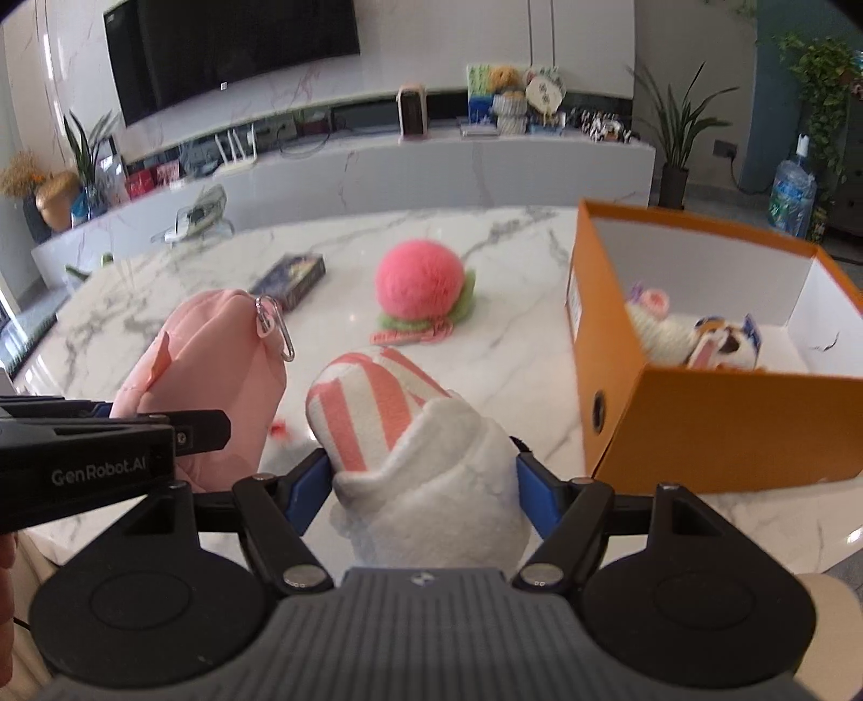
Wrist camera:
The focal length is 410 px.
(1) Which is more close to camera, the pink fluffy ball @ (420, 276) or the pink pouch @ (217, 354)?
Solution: The pink pouch
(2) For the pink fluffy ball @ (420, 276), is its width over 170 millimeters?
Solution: No
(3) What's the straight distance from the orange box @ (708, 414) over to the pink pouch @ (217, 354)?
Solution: 25.3 centimeters
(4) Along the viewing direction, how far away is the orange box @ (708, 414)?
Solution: 17.6 centimeters
